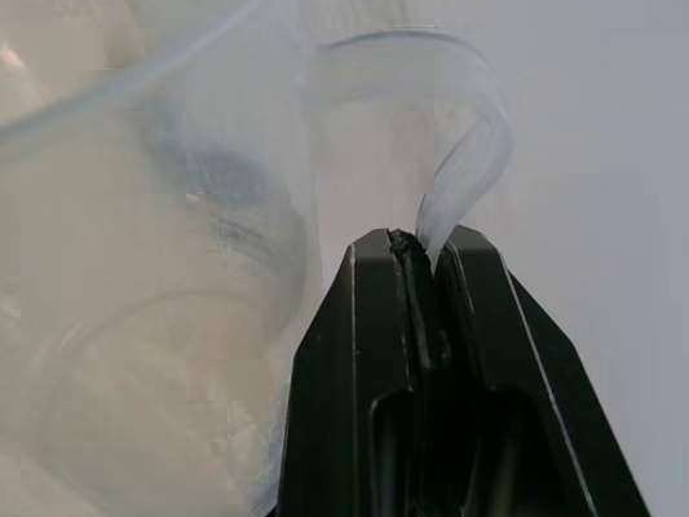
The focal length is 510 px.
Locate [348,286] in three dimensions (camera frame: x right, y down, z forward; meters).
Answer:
(0.001, 0.004, 0.066)

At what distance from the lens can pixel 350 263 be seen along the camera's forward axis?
0.07 meters

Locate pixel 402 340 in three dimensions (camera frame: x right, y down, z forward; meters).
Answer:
(0.007, 0.010, 0.059)

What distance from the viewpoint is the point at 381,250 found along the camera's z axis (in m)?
0.07

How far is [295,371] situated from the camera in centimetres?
6.0

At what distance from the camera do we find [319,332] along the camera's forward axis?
0.06 metres

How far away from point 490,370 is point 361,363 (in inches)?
0.55

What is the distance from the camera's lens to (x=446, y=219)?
0.247ft

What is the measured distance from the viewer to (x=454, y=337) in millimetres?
61

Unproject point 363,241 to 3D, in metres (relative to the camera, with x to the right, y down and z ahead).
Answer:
(0.003, -0.003, 0.073)

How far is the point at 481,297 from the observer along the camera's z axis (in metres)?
0.06

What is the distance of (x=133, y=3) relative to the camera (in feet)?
0.38

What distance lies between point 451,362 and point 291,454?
21 mm

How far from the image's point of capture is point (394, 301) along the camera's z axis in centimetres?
6.4
